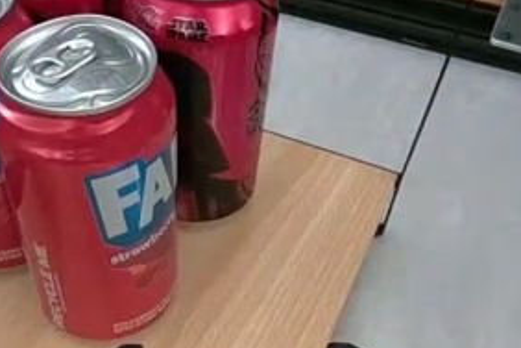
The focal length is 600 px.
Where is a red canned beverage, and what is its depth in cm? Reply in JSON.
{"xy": [82, 87], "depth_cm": 18.2}
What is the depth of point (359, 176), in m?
0.337
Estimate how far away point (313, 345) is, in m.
0.265
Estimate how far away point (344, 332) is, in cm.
32.2
